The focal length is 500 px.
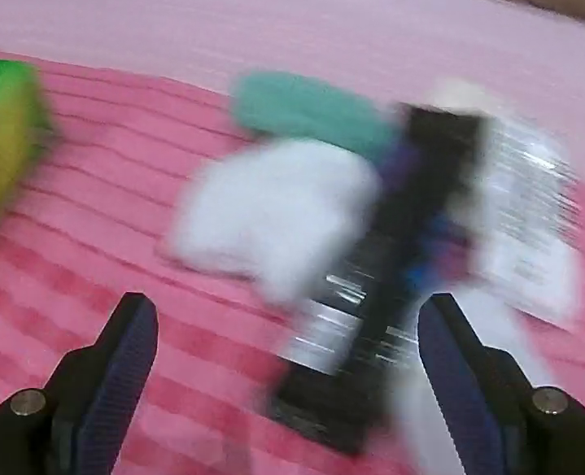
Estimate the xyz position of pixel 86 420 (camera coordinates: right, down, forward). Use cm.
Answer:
(-3.3, 3.0, 7.3)

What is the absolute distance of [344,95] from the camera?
225 millimetres

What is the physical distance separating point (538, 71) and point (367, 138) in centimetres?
17.3

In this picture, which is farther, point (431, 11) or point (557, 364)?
point (431, 11)

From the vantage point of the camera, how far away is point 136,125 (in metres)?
0.275

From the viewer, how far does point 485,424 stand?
76mm

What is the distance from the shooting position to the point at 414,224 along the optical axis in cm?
19.6

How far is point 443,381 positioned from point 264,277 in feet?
0.322

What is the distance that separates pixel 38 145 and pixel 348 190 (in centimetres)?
17.4

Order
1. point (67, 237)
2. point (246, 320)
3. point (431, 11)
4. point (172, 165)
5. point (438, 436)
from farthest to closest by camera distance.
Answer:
point (431, 11) → point (172, 165) → point (67, 237) → point (246, 320) → point (438, 436)

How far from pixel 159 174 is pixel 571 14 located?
1.165 feet

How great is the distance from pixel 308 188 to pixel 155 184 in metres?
0.092

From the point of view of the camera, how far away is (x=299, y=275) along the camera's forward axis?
0.184 metres

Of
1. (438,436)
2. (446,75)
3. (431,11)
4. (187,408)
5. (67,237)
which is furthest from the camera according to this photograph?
(431,11)

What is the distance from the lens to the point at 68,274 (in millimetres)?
215

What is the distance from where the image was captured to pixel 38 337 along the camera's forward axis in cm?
19.5

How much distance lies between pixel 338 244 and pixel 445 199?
1.95 inches

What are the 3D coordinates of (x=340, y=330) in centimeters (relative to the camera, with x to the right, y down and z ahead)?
(1.7, 3.3, 17.7)

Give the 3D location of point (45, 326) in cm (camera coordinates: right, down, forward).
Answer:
(-10.6, 4.1, 19.8)

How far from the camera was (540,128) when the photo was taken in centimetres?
27.0

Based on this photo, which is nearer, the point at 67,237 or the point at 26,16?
the point at 67,237

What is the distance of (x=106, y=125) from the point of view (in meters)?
0.276

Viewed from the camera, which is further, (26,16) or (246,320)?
(26,16)
